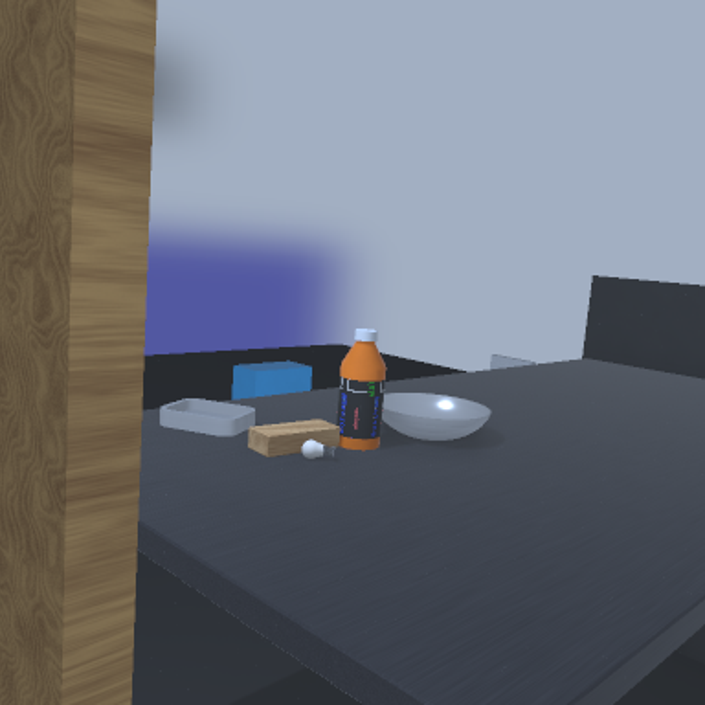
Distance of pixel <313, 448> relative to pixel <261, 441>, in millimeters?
66 millimeters
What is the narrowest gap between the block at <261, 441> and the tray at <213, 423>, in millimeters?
58 millimeters
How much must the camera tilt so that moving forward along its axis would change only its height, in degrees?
82 degrees
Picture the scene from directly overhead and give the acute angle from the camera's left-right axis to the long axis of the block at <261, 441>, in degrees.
39 degrees
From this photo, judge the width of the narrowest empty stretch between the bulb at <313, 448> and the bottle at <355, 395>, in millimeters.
53 millimeters
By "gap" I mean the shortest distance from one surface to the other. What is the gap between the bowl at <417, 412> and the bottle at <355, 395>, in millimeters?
20 millimeters
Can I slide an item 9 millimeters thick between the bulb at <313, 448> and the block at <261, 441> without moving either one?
yep
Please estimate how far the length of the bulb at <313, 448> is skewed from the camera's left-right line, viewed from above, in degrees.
1 degree
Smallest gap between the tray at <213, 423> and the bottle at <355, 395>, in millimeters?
125 millimeters
